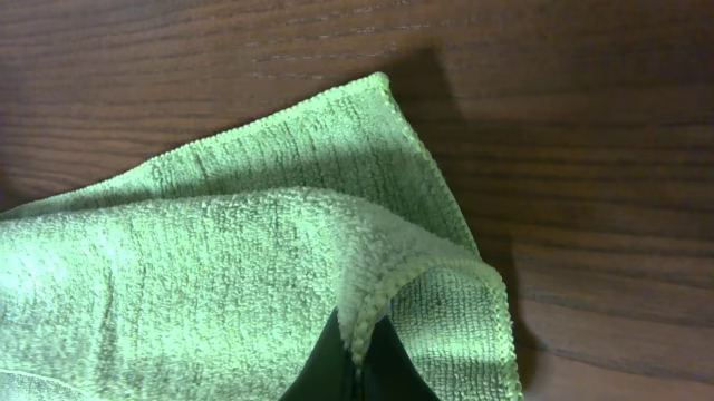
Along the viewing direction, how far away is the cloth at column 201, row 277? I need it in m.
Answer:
0.149 metres
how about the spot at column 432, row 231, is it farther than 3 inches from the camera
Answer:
yep
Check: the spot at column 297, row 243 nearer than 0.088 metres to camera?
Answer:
nope
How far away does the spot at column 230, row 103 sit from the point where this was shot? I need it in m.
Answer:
0.151 metres
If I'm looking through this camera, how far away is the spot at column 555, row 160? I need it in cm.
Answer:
11.0 centimetres
